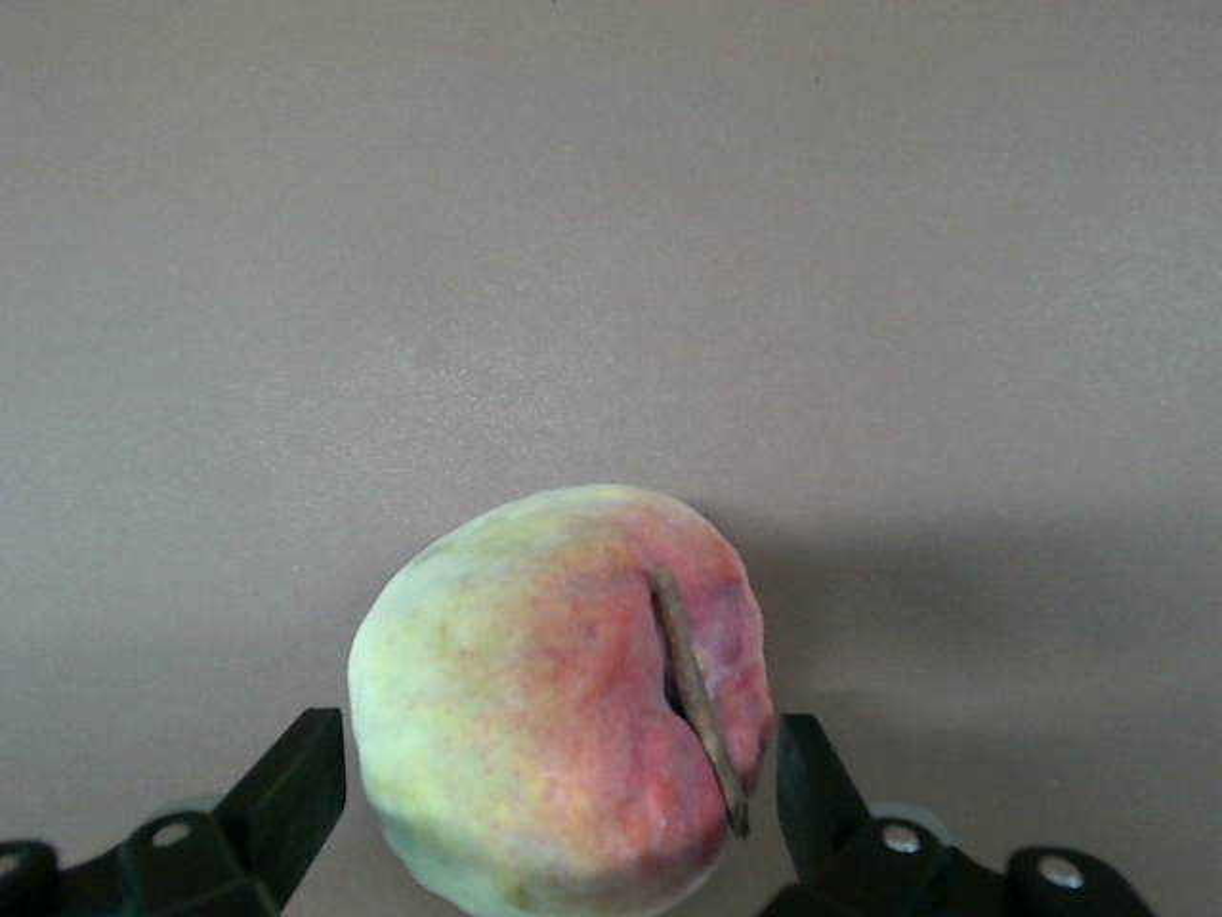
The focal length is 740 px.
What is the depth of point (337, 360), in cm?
18.9
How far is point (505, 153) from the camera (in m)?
0.19
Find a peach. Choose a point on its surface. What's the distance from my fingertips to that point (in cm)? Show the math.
Where the fingertips would meet: at (567, 730), depth: about 16.4 cm
Peach: at (566, 709), depth: about 10.6 cm
Ahead = object depth - fingertip depth = 10.6 - 16.4 = -5.8 cm
Right of the fingertips: about 0.4 cm
Down from the fingertips: about -2.4 cm
Total distance = sqrt(ahead^2 + right^2 + down^2) = sqrt((-5.8)^2 + 0.4^2 + (-2.4)^2) = 6.3 cm
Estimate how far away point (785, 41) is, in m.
0.18
